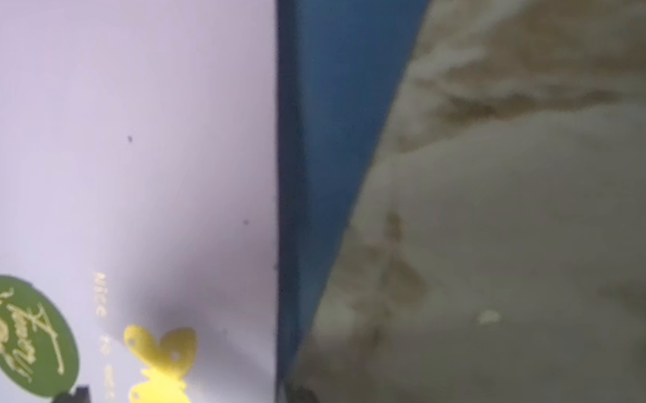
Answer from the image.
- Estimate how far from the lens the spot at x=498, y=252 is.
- Approximately 87 mm.
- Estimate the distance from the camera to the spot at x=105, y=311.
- I'd say 107 mm.
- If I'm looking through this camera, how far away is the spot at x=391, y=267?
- The camera is 93 mm from the spot at x=391, y=267.
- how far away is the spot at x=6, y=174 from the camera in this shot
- 100 mm.
